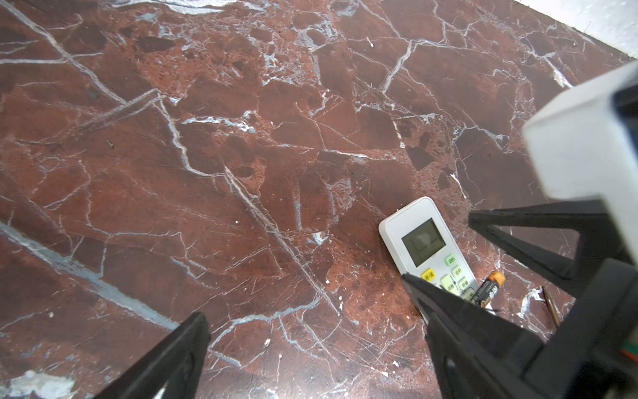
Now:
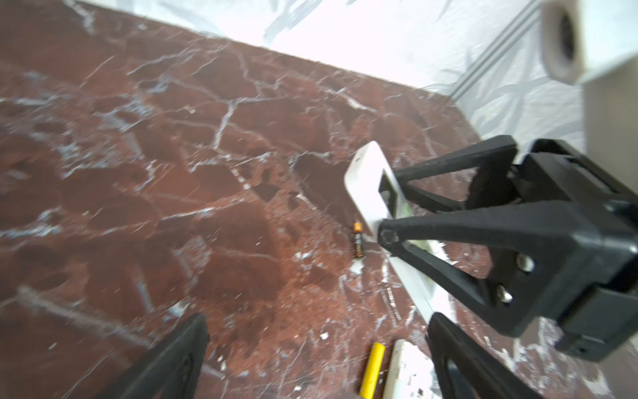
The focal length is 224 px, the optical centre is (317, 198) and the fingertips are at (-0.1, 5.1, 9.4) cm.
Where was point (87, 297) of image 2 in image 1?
[261, 195]
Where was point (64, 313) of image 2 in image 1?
[247, 200]
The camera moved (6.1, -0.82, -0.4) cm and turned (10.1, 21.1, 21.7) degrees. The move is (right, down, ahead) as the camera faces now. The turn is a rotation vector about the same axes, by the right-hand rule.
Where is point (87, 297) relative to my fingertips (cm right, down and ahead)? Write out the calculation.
Match in image 1: (261, 195)
Lens distortion: small
Without the rotation = (261, 195) rotated by (-10.1, -21.1, -21.7) degrees = (171, 281)
Shift in x = 171 − 87 = 84 px
Pixels from centre = 171 − 317 = -146 px
Depth = (focal length × move right − pixels from centre × move ahead) / shift = (224 × 6.1 − (-146) × (-0.4)) / 84 = (1366.4 − 58.4) / 84 = 1308 / 84 = 15.6 cm
Right of the camera ≈ -16.1 cm
Down from the camera ≈ 6.4 cm
Offset = (right, down, depth) − fingertips = (-16.1, 6.4, 15.6) − (-0.1, 5.1, 9.4) = (-16.0, 1.3, 6.2) cm
Would the fingertips close on that exact spot? no
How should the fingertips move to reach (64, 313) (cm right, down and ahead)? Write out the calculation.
Match in image 1: (247, 200)
Lens distortion: small
Without the rotation = (247, 200) rotated by (-10.1, -21.1, -21.7) degrees = (153, 295)
Shift in x = 153 − 64 = 89 px
Pixels from centre = 153 − 317 = -164 px
Depth = (focal length × move right − pixels from centre × move ahead) / shift = (224 × 6.1 − (-164) × (-0.4)) / 89 = (1366.4 − 65.6) / 89 = 1300.8 / 89 = 14.6 cm
Right of the camera ≈ -16.6 cm
Down from the camera ≈ 7.0 cm
Offset = (right, down, depth) − fingertips = (-16.6, 7.0, 14.6) − (-0.1, 5.1, 9.4) = (-16.5, 1.9, 5.2) cm
Would the fingertips close on that exact spot? no
